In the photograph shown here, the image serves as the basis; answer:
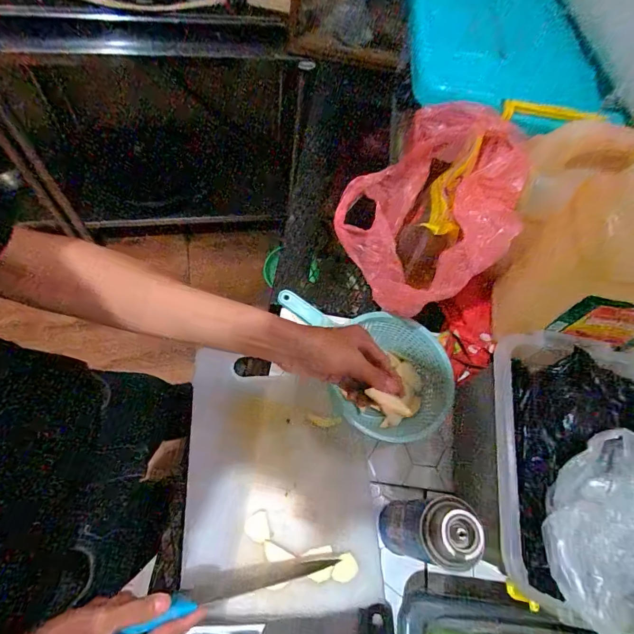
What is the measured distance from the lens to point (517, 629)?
14.87 inches

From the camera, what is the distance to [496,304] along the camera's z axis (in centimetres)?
56.8

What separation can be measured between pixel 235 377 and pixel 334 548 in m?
0.272

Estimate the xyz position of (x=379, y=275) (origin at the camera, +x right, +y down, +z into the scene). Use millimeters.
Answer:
(93, -61, 557)

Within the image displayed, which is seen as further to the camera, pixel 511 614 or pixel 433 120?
pixel 433 120

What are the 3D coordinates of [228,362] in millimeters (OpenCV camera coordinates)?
(-136, 70, 581)

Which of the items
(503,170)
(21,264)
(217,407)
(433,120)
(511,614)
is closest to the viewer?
(21,264)

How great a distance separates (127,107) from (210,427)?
1.793 ft

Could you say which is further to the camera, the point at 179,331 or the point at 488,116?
the point at 488,116

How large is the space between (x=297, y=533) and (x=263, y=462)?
4.03 inches

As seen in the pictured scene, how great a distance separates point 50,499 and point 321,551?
1.077 ft

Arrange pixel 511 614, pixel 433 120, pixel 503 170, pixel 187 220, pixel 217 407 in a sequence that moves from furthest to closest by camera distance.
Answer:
1. pixel 187 220
2. pixel 217 407
3. pixel 433 120
4. pixel 503 170
5. pixel 511 614

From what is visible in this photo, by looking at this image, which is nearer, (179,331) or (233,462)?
(179,331)

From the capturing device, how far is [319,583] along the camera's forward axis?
18.59 inches

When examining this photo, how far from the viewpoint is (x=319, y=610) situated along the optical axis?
17.92 inches

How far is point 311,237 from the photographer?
72.5cm

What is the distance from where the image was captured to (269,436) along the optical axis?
554 mm

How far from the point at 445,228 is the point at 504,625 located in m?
0.431

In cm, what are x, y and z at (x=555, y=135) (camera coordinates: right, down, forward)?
(27.9, -21.2, 43.9)

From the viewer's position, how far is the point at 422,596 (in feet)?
1.336

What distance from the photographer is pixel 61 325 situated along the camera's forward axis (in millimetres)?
511

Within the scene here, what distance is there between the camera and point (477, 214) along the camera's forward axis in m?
0.418

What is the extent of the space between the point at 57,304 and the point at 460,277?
40.8 cm
